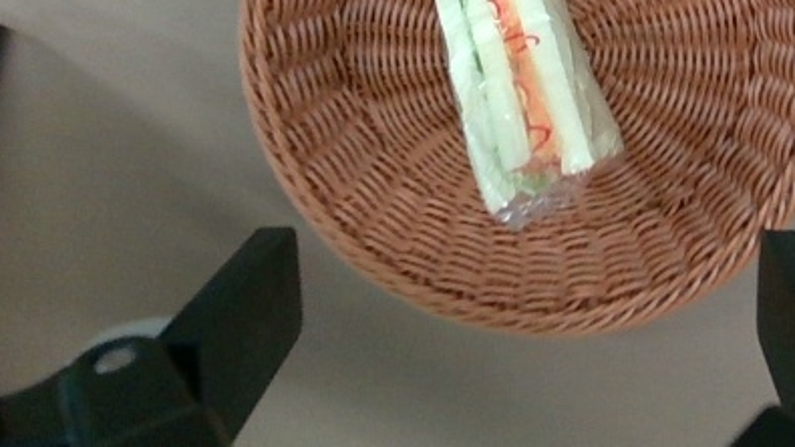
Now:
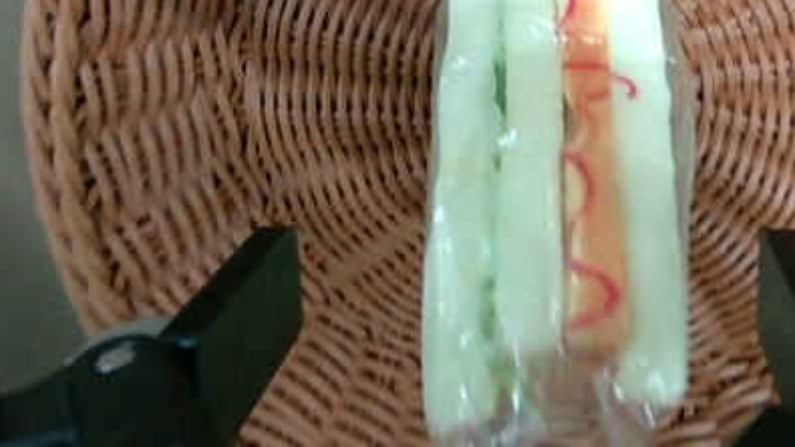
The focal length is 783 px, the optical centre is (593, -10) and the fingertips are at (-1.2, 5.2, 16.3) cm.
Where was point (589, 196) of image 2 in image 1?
[528, 96]
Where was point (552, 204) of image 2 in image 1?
[514, 106]
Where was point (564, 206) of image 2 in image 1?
[521, 105]
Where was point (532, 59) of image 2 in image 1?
[488, 43]
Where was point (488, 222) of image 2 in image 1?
[487, 123]
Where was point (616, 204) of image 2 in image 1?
[541, 95]
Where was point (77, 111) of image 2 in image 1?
[279, 110]
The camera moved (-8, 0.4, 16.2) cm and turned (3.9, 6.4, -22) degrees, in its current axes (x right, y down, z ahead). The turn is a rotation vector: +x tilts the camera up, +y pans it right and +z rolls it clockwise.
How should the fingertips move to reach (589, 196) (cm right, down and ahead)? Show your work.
Match in image 1: (528, 96)
Lens distortion: small
Without the rotation = (528, 96) rotated by (-3.9, -6.4, 22) degrees = (393, 102)
Parallax in x = 393 - 589 = -196 px
Pixels from centre = 393 - 593 = -200 px
Depth = (focal length · move right - pixels from centre · move ahead) / parallax = (783 · (-8) - (-200) · 16.2) / (-196) = (-6264 - (-3240)) / (-196) = -3024 / (-196) = 15.4 cm
Right of the camera = (x - centre x) · depth / focal length = (589 - 593) · 15.4 / 783 = -0.1 cm
Down from the camera = (y - centre y) · depth / focal length = (196 - (-10)) · 15.4 / 783 = 4.1 cm
From the fingertips = (right, down, depth) - fingertips = (-0.1, 4.1, 15.4) - (-1.2, 5.2, 16.3) = (1.1, -1.1, -0.9) cm
Would closing now pinch that exact spot? maybe
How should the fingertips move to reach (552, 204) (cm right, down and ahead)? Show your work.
Match in image 1: (514, 106)
Lens distortion: small
Without the rotation = (514, 106) rotated by (-3.9, -6.4, 22) degrees = (375, 106)
Parallax in x = 375 - 552 = -177 px
Pixels from centre = 375 - 593 = -218 px
Depth = (focal length · move right - pixels from centre · move ahead) / parallax = (783 · (-8) - (-218) · 16.2) / (-177) = (-6264 - (-3531.6)) / (-177) = -2732.4 / (-177) = 15.4 cm
Right of the camera = (x - centre x) · depth / focal length = (552 - 593) · 15.4 / 783 = -0.8 cm
Down from the camera = (y - centre y) · depth / focal length = (204 - (-10)) · 15.4 / 783 = 4.2 cm
From the fingertips = (right, down, depth) - fingertips = (-0.8, 4.2, 15.4) - (-1.2, 5.2, 16.3) = (0.4, -1.0, -0.9) cm
Would closing now pinch that exact spot? maybe
